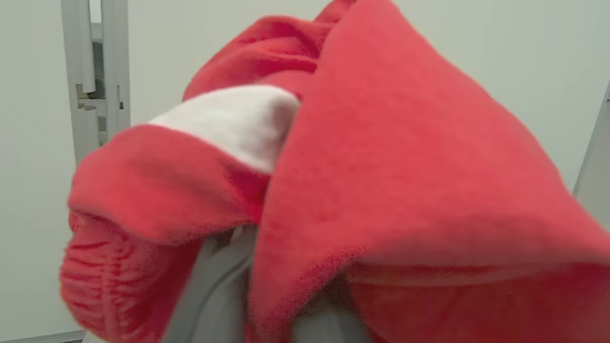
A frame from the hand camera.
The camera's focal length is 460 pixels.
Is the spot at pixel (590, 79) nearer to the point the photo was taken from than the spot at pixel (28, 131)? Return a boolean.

False

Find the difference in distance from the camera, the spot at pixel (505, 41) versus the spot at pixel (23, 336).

Close to 14.6 centimetres.

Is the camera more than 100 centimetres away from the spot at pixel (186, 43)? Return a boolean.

False

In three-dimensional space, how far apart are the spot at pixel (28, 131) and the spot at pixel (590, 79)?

roughly 107.0 centimetres

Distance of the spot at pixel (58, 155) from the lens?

Estimated at 64.1 centimetres.

